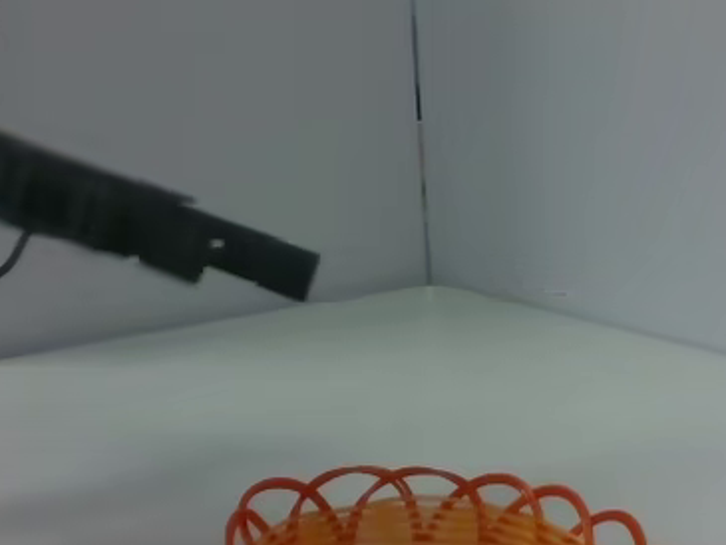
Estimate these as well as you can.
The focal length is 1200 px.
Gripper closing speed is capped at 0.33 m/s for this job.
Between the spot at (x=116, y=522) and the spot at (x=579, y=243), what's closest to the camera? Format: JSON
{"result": "spot at (x=116, y=522)"}
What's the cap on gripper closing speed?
0.33 m/s
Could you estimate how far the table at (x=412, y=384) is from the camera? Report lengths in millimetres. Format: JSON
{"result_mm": 722}
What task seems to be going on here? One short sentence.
It's not clear from this frame, but the gripper may be working around the basket on the table.
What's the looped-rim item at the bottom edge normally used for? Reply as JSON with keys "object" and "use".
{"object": "basket", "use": "holding or carrying small items such as fruit or bread"}
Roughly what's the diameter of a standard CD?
About 12 cm
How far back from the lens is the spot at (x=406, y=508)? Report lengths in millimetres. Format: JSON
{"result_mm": 444}
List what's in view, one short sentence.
There's a dark bar-like part on the left, an orange-red basket with a looped rim at the bottom, a pale tabletop and light grey walls.
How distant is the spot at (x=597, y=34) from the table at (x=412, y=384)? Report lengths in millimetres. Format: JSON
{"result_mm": 262}
